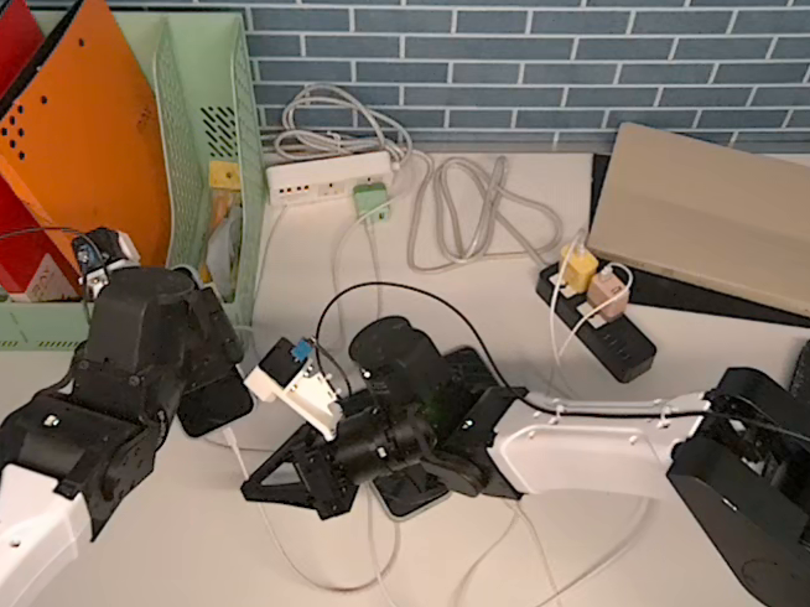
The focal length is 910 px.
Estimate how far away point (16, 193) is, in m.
0.855
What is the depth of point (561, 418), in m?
0.645
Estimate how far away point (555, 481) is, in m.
0.643
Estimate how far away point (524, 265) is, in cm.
111.8
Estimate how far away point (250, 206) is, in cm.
116.3
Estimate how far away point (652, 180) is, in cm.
123.1
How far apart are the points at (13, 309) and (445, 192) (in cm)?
53.9
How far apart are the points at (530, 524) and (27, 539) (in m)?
0.540
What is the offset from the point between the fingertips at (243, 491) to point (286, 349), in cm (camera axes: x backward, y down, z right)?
3.3, -13.1, 4.3
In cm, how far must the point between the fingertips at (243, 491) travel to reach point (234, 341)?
16.3
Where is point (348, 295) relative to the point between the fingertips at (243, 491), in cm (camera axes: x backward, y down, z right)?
-1.5, -17.5, 9.4
